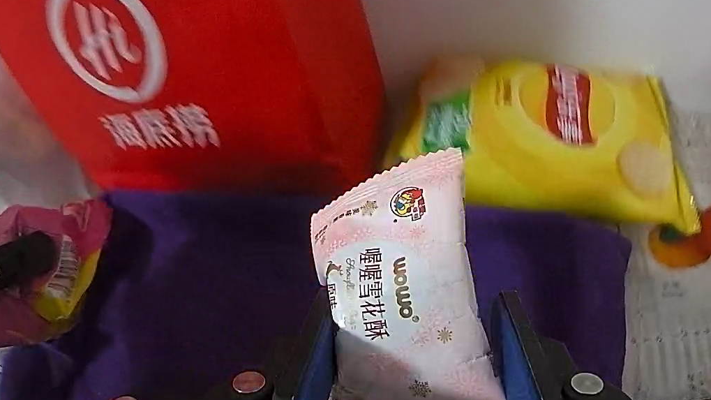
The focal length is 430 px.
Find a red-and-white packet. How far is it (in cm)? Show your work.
Pixel: (388, 244)
Edge pixels: (333, 316), (473, 291)
Span in pixels = √((473 − 333)² + (316 − 291)²) = 142 px
Actual span ≈ 3.4 cm
Distance from the camera = focal length × actual span / span in pixels = 430 × 3.4 / 142 = 10.3 cm
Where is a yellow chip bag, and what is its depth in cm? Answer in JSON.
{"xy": [555, 137], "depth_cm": 23.0}
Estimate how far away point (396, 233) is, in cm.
10.3
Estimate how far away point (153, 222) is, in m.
0.264
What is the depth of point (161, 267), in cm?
25.2
